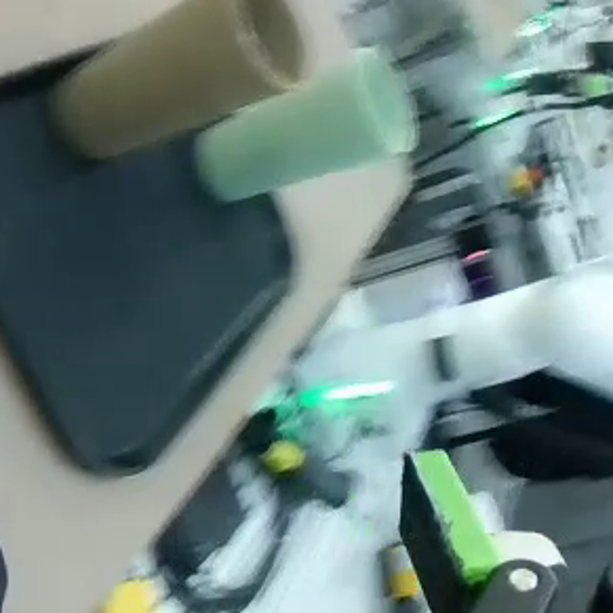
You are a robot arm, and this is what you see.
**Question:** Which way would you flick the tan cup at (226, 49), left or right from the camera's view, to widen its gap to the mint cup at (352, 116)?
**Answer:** left

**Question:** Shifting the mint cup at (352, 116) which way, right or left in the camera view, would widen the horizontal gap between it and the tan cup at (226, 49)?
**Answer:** right

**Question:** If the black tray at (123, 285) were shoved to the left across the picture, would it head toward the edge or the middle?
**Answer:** the edge

